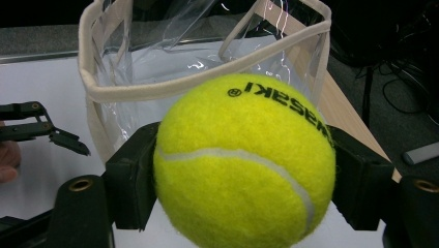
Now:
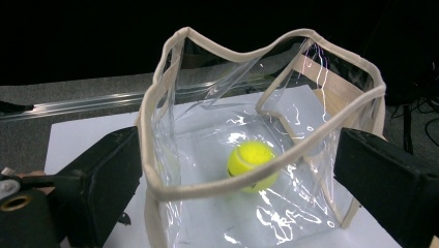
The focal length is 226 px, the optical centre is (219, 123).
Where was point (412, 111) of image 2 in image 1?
[374, 72]
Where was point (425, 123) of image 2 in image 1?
[383, 84]
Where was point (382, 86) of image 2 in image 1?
[327, 21]
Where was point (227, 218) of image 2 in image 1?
hidden
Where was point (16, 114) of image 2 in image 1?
out of view
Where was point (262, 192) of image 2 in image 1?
hidden
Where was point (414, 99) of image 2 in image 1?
[377, 62]
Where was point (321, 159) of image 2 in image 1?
hidden
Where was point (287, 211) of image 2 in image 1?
hidden
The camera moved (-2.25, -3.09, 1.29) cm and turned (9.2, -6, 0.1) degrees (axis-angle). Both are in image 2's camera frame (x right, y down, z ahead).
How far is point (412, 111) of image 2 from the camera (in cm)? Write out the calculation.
Same point in image 1: (374, 72)
Lens distortion: small
Corrected for the turn = (374, 72) rotated by (-9.2, 6, -0.1) degrees = (407, 106)
Disparity in x = 407 - 412 = -5 px, too small to triangulate
Depth by eye ≈ 138.6 cm
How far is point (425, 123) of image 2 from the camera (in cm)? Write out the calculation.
Same point in image 1: (383, 84)
Lens distortion: small
Corrected for the turn = (383, 84) rotated by (-9.2, 6, -0.1) degrees = (419, 119)
Disparity in x = 419 - 425 = -6 px, too small to triangulate
Depth by eye ≈ 132.8 cm
